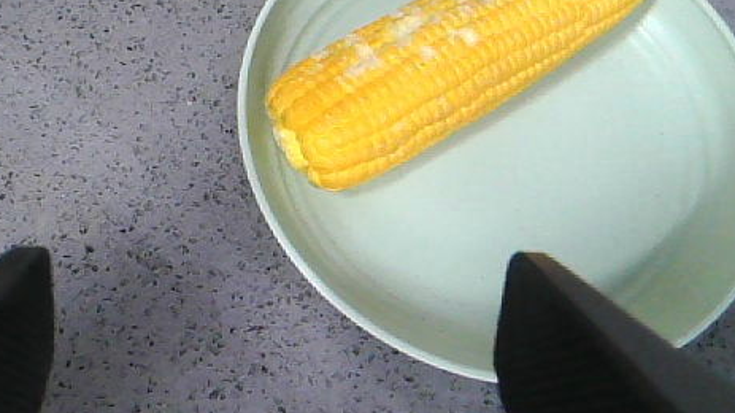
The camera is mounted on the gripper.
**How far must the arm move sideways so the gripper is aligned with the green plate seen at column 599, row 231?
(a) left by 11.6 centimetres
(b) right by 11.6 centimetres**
(b)

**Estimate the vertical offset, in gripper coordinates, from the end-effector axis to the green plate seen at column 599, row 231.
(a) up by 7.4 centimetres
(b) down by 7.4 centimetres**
(b)

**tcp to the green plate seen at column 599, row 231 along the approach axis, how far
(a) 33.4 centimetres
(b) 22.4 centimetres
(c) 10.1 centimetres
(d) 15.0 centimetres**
(d)

